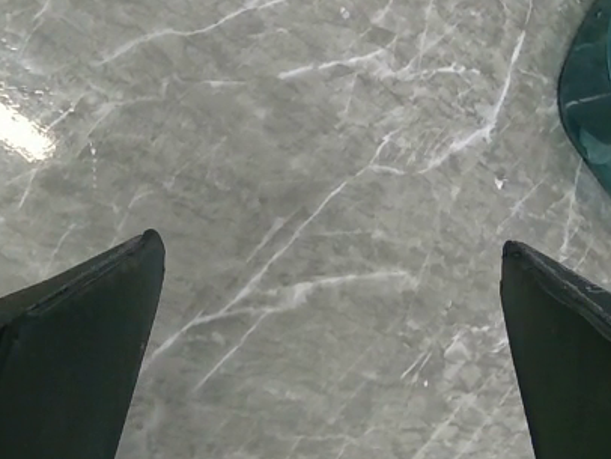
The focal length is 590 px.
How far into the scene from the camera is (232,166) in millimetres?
339

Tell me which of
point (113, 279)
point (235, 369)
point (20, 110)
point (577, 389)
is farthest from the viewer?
point (235, 369)

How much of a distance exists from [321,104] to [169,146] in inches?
3.92

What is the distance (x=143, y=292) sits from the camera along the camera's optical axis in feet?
0.468

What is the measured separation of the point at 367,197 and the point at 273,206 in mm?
68

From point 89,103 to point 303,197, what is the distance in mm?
131

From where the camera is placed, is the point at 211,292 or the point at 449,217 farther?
the point at 449,217

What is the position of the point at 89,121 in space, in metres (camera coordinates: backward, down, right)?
(-0.302, -0.055, -0.108)

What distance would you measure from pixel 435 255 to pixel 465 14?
0.181m

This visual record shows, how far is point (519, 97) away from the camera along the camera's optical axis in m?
0.452

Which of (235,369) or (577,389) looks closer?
(577,389)

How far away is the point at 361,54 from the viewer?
0.379m

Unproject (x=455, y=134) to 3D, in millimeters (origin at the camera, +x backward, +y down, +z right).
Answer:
(-419, -69, 109)

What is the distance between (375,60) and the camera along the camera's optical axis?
0.384m

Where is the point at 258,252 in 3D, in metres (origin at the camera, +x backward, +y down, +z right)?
(-0.348, 0.013, -0.027)

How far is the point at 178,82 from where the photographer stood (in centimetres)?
32.2

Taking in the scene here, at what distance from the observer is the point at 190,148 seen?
12.85 inches

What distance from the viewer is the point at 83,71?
29.9cm

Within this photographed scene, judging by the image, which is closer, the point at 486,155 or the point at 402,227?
the point at 402,227

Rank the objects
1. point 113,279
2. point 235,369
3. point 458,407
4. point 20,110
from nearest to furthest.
point 113,279
point 20,110
point 235,369
point 458,407

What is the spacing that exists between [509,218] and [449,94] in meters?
0.110

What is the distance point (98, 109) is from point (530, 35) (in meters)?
0.340

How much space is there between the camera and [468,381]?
0.431m
